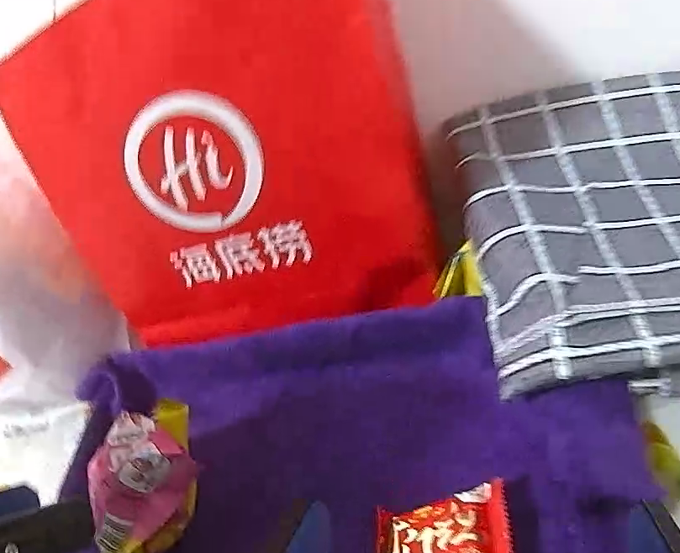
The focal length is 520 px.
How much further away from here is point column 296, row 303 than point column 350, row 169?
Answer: 6.1 cm
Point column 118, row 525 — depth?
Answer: 23.4 cm
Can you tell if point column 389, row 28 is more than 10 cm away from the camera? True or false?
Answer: true
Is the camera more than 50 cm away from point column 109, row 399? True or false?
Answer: false
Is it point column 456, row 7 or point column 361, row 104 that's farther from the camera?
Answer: point column 456, row 7
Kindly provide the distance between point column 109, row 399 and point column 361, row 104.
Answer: 26.3 cm
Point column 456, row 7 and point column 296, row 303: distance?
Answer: 22.8 cm
